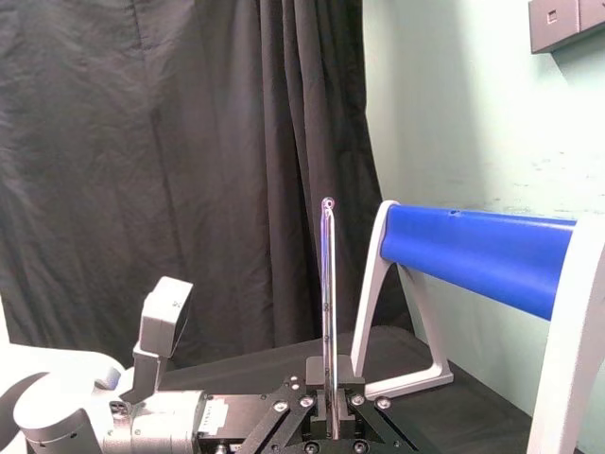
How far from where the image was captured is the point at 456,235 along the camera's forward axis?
35.1cm

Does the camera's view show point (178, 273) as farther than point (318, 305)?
Yes

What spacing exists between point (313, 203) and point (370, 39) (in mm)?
683

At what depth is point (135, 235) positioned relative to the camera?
122.5 centimetres

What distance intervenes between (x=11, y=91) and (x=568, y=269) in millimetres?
1577

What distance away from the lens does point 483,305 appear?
3.011 ft

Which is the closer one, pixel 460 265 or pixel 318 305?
pixel 460 265

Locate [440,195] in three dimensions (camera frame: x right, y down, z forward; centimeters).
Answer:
(36.4, -10.2, 100.5)

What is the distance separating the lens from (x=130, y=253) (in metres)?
1.237

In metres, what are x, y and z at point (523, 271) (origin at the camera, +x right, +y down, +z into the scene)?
(0.161, 0.029, 0.274)

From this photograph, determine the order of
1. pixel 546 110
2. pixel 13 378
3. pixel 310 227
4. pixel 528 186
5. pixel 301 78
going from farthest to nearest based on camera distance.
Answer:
pixel 310 227, pixel 301 78, pixel 528 186, pixel 546 110, pixel 13 378

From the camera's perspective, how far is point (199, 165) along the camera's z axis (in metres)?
1.159

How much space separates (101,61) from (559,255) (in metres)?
1.337

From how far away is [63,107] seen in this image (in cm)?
119.2

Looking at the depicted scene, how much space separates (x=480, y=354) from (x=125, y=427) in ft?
2.953

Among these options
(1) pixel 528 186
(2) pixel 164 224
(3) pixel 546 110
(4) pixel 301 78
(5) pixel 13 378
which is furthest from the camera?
(2) pixel 164 224

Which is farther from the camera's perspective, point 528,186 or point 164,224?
point 164,224

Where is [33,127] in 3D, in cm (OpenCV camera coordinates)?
(-90.0, -34.9, 121.7)

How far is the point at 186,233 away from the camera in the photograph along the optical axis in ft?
3.930

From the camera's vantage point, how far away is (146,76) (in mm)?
1142

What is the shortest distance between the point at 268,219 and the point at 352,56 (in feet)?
1.618

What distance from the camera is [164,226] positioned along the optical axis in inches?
47.49

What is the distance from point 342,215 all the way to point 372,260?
468mm
